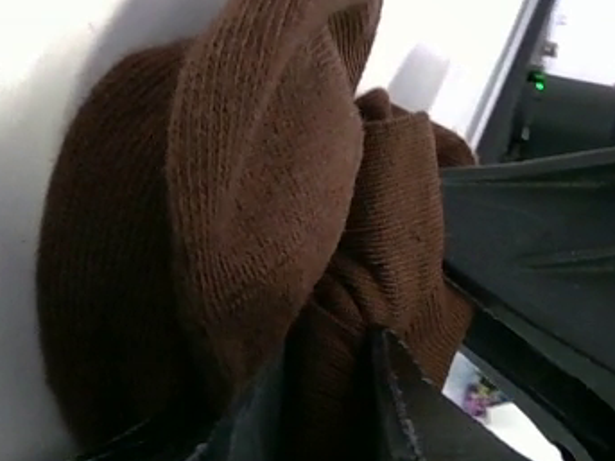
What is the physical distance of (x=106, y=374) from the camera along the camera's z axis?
97mm

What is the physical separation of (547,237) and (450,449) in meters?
0.09

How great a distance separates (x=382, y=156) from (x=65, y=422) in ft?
0.25

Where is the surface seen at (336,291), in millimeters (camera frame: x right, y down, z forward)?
(6, 12, 134)

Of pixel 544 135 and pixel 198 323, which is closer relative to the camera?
pixel 198 323

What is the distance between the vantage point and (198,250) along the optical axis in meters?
0.09

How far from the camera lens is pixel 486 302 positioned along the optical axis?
15.4 centimetres

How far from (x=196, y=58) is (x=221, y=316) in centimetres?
3.4

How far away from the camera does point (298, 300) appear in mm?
112

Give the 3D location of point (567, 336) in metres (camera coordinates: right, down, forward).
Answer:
(0.055, 0.022, 0.144)

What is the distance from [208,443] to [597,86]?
39.4 cm

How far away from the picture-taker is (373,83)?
18.7 cm

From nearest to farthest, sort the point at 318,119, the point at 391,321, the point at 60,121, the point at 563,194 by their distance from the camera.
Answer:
the point at 60,121
the point at 318,119
the point at 391,321
the point at 563,194

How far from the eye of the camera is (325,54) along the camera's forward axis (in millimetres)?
111

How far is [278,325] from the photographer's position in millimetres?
108

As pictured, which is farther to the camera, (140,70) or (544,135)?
(544,135)

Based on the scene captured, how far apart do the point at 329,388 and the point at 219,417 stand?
36mm

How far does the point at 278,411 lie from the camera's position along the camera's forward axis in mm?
128

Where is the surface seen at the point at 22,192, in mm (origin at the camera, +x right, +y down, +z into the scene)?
(-31, -4, 79)

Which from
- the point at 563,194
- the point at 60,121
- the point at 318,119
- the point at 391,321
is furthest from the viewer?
the point at 563,194

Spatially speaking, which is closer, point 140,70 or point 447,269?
point 140,70

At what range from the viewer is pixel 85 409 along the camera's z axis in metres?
0.10

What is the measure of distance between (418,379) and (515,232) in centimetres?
6.2
